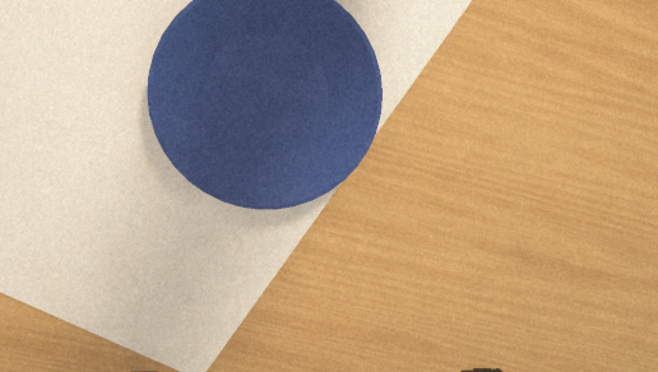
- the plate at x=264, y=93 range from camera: 0.367 m
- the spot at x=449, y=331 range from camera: 0.472 m
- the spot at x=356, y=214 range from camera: 0.418 m
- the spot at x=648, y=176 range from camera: 0.428 m
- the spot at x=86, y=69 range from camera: 0.353 m
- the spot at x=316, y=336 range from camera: 0.462 m
